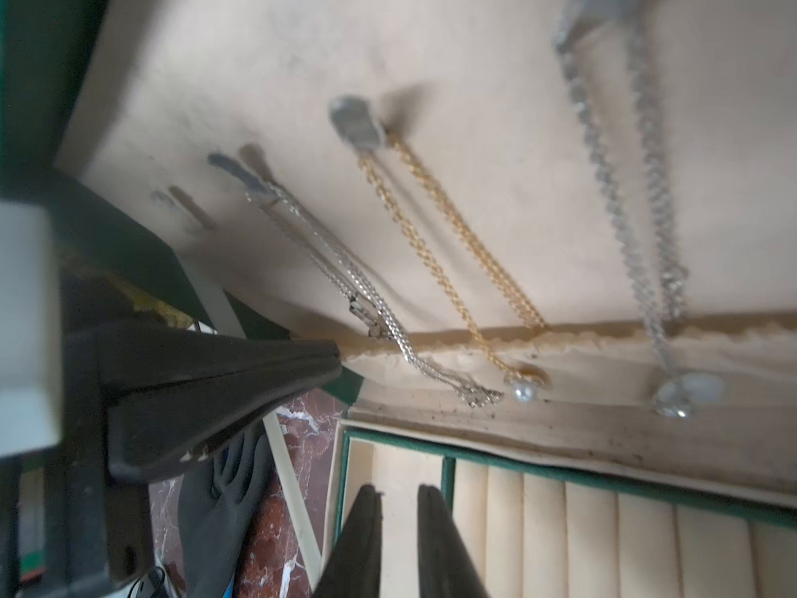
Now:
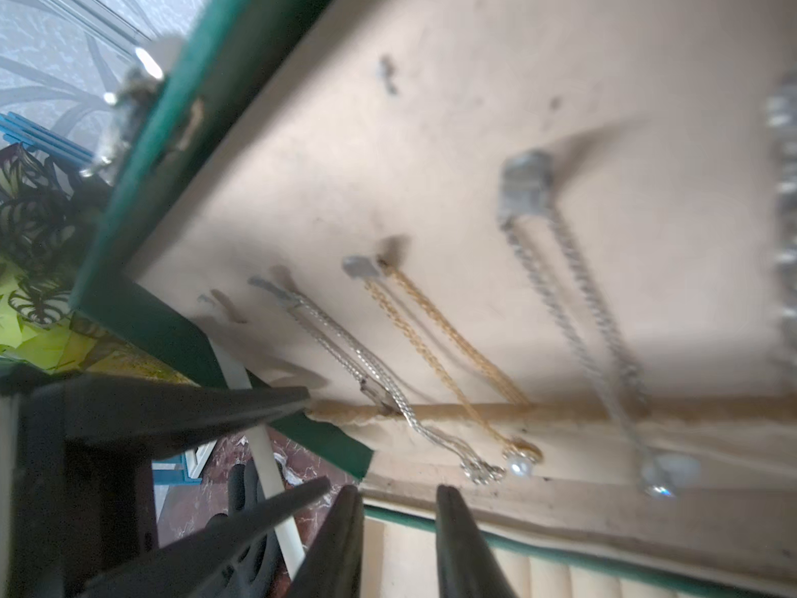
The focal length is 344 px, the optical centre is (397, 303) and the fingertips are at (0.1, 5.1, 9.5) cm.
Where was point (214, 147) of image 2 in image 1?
out of view
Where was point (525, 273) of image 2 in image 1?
[579, 131]
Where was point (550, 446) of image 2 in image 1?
[559, 371]
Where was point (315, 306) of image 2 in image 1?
[296, 202]
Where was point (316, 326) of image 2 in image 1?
[298, 229]
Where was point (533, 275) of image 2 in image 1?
[589, 135]
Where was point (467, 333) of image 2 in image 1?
[481, 231]
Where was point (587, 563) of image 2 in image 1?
[585, 478]
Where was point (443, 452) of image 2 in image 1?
[438, 382]
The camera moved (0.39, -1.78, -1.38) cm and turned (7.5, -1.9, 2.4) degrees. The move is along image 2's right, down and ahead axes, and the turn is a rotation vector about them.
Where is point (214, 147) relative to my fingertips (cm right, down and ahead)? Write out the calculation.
Same point in image 1: out of view, so can't triangulate
Depth by eye ~ 7.6 cm
Right of the camera ~ -4.1 cm
Down from the camera ~ -3.2 cm
Offset = (right, down, depth) - fingertips = (-4.1, -3.2, 7.6) - (0.1, 5.1, 9.5) = (-4.2, -8.3, -1.9) cm
If I closed now, would that point be between the fingertips? no
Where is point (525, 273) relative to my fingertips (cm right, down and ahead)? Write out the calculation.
Same point in image 1: (579, 131)
Lens distortion: small
Without the rotation = (579, 131) rotated by (-7.5, 1.9, -2.4) degrees = (577, 174)
Shift in y = 174 - 273 = -99 px
Pixels from centre = 174 - 303 = -129 px
Depth = (focal length * move down - pixels from centre * move ahead) / shift = (344 * (-1.78) - (-129) * (-1.38)) / (-99) = (-612.32 - 178.02) / (-99) = -790.34 / (-99) = 8.0 cm
Right of the camera = (x - centre x) * depth / focal length = (525 - 397) * 8.0 / 344 = 3.0 cm
Down from the camera = (y - centre y) * depth / focal length = (273 - 303) * 8.0 / 344 = -0.7 cm
Offset = (right, down, depth) - fingertips = (3.0, -0.7, 8.0) - (0.1, 5.1, 9.5) = (2.9, -5.8, -1.5) cm
If I closed now, would that point be between the fingertips? no
